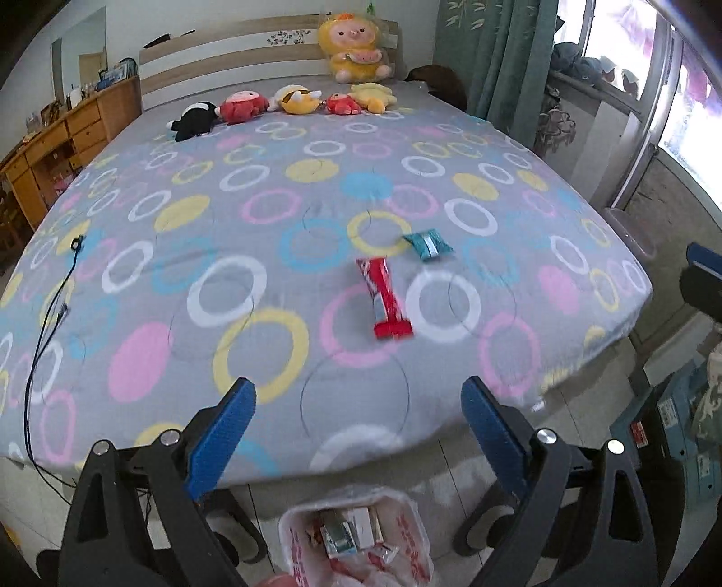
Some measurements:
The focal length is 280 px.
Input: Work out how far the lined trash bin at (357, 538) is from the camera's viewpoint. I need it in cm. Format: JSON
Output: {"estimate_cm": 43.3}
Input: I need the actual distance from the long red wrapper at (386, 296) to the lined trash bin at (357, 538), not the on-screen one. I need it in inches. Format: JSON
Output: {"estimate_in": 20.6}
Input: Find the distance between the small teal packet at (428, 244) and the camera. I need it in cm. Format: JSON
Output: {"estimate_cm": 36.8}
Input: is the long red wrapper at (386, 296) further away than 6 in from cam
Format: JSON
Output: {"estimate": true}
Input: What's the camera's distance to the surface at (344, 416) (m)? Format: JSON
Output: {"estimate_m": 0.240}
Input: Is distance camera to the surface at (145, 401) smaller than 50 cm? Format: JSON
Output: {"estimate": true}
